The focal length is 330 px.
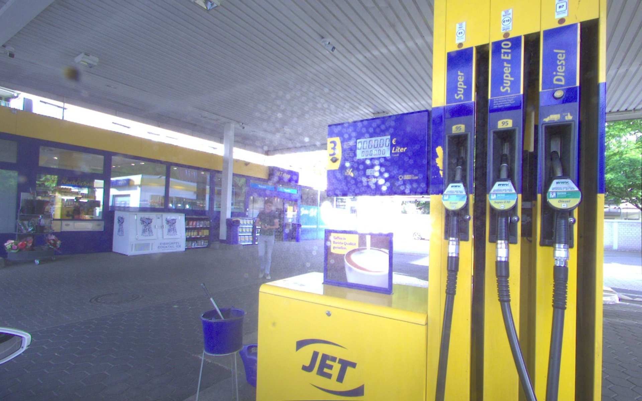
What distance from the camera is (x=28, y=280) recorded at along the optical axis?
6088 mm

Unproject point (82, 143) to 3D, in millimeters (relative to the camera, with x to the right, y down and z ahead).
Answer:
(-6609, -1687, 9085)

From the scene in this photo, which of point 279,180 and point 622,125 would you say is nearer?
point 622,125

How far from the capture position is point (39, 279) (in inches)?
246

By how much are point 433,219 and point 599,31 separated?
80 centimetres

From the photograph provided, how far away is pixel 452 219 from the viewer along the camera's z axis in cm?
126

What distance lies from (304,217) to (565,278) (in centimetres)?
1266

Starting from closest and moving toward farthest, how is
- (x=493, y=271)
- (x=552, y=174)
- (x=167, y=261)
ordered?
(x=552, y=174) → (x=493, y=271) → (x=167, y=261)

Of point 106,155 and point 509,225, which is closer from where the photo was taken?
point 509,225

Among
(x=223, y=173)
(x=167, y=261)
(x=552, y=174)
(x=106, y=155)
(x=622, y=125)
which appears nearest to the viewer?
(x=622, y=125)

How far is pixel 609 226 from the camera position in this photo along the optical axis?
3.36ft

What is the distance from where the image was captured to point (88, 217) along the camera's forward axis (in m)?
9.35

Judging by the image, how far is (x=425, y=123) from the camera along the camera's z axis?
4.10 ft

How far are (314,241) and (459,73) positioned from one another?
16.6 m

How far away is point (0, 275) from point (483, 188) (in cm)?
856

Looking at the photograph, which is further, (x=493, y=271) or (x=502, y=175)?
(x=493, y=271)

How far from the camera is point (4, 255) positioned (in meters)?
7.84

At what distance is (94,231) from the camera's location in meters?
9.45

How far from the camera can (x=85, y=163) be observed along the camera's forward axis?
12.3 m

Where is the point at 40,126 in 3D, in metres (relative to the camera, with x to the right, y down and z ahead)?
(-7.11, -1.94, 8.31)

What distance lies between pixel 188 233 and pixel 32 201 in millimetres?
4429

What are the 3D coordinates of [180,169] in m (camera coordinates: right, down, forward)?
(-5.64, -1.41, 13.15)

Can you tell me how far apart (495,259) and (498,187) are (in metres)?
7.00
